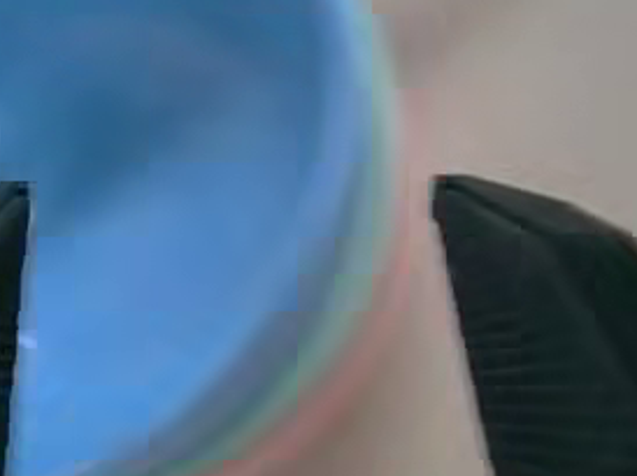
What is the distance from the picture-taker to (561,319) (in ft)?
0.255

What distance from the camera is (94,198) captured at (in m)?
0.236

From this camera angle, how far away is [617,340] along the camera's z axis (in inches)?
2.86

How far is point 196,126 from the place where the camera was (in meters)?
0.233

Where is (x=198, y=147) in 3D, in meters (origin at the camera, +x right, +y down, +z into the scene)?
(-0.030, -0.023, 0.231)

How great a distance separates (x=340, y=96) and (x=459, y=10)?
0.260ft

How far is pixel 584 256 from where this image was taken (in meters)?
0.081

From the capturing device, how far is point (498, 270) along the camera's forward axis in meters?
0.091

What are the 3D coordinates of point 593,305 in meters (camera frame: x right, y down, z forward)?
(0.021, 0.005, 0.076)

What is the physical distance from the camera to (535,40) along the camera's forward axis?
235 millimetres

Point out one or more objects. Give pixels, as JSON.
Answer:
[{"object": "pink bowl", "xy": [380, 314]}, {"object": "green bowl", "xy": [377, 179]}]

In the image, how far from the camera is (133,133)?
0.236 m
